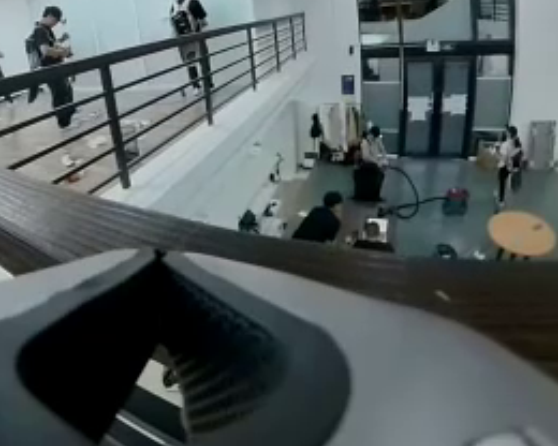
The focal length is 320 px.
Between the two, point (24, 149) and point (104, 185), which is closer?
point (104, 185)

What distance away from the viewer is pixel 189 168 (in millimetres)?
2203

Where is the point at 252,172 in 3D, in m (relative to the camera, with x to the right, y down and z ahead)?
(-0.317, -0.611, 4.098)

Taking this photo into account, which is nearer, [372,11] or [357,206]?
[357,206]

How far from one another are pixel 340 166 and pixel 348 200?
2410 millimetres

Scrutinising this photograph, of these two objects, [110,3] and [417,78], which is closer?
[110,3]

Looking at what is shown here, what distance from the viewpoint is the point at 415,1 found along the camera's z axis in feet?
19.795

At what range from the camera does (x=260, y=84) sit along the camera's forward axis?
4.099 meters

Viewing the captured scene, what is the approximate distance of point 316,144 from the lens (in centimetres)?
801.5

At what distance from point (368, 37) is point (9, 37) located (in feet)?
26.636

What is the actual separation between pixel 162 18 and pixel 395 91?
5.491 m

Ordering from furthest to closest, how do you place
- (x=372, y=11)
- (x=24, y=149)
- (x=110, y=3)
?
(x=372, y=11)
(x=110, y=3)
(x=24, y=149)

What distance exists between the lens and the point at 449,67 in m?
6.735

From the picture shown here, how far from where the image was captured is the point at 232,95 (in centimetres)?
365.4

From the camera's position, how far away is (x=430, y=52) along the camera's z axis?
6625 mm

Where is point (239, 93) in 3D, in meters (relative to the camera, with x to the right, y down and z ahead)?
(-0.424, -1.537, 3.727)

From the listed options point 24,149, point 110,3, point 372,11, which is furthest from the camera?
point 372,11

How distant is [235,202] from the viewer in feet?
11.725

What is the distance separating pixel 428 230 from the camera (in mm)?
5837

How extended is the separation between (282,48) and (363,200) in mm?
2945

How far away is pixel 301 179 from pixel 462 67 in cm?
434.1

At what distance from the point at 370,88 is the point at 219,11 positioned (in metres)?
4.451

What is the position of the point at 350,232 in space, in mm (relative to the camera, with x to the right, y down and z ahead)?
(990, 148, 4877)
